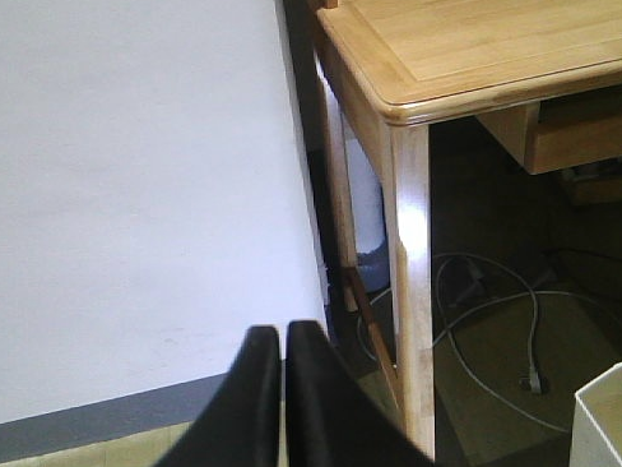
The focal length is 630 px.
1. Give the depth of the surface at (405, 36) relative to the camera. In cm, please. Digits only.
70.3
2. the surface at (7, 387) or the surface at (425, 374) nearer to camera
surface at (425, 374)
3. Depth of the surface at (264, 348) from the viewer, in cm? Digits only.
10.5
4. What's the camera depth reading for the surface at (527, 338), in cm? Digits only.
132.2
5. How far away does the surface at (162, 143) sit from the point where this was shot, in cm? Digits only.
87.7
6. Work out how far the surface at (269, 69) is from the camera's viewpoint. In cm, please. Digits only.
84.5
